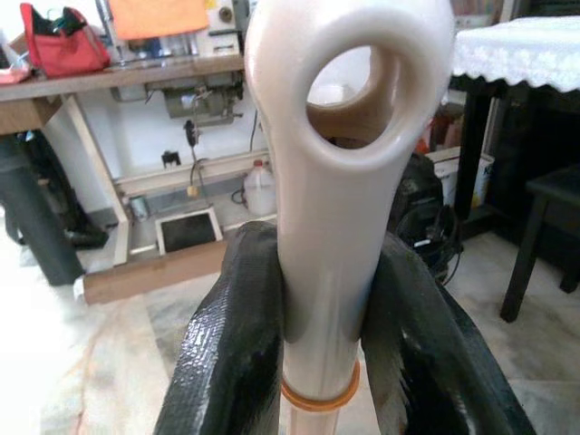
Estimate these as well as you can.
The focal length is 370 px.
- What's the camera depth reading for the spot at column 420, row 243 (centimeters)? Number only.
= 107.5
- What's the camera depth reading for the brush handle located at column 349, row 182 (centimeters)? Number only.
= 5.9
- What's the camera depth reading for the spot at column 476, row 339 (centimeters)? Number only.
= 6.2
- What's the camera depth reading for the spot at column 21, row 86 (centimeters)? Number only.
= 99.8
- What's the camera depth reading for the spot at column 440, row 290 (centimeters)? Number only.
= 7.1
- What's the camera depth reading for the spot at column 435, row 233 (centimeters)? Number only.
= 107.2
